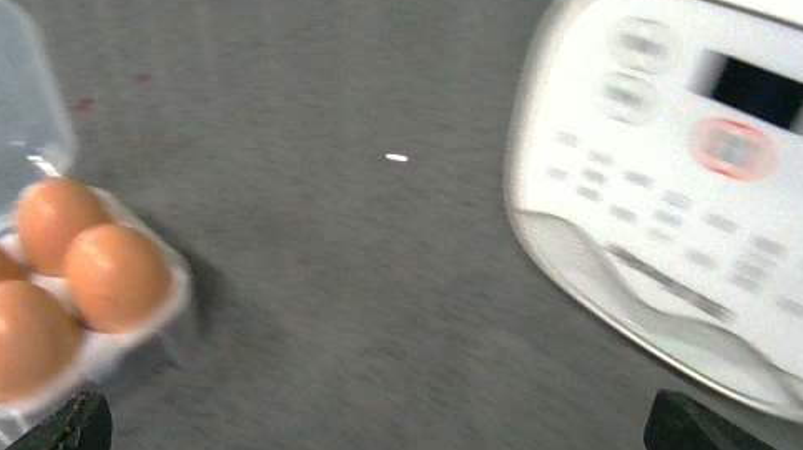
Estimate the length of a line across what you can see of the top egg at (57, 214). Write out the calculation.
Actual size ~ 3.9 cm
Opposite edges: (23, 253), (83, 186)
Apparent size = sqrt((83 - 23)**2 + (253 - 186)**2) = 90 px
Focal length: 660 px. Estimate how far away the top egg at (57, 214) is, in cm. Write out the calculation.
Depth = focal length * actual size / apparent size = 660 * 3.9 / 90 = 28.6 cm
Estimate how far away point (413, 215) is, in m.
0.35
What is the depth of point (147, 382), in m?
0.29
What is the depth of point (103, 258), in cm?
26.0
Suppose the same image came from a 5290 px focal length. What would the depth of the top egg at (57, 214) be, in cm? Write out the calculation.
Depth = focal length * actual size / apparent size = 5290 * 3.9 / 90 = 229.2 cm
